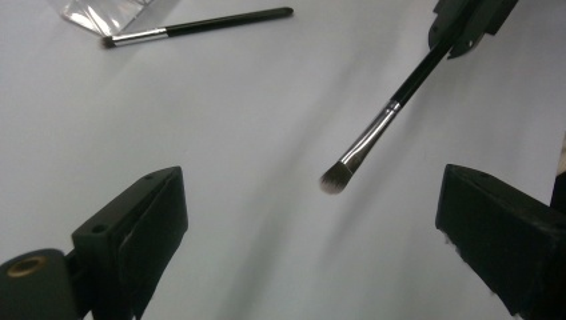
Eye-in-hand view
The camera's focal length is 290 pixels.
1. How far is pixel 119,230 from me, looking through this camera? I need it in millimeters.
About 63 millimeters.
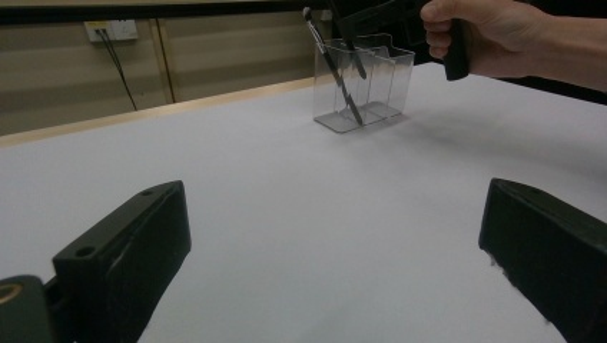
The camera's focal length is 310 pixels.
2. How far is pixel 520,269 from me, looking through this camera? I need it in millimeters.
About 83 millimeters.
